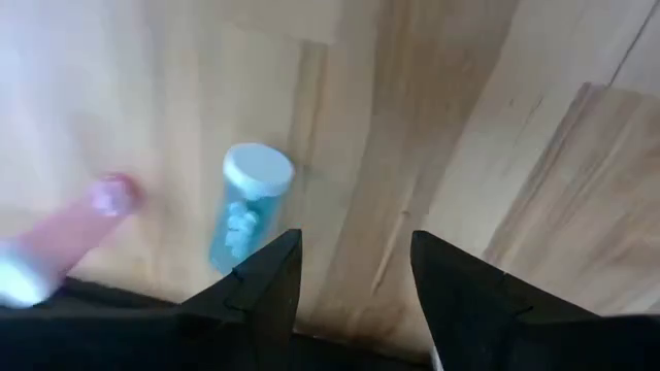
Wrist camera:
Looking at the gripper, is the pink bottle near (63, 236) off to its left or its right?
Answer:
left
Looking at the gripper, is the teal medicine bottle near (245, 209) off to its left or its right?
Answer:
left
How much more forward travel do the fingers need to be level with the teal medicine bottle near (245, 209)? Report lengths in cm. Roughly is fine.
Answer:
4 cm
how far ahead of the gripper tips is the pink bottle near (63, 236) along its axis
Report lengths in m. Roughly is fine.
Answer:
0.02 m
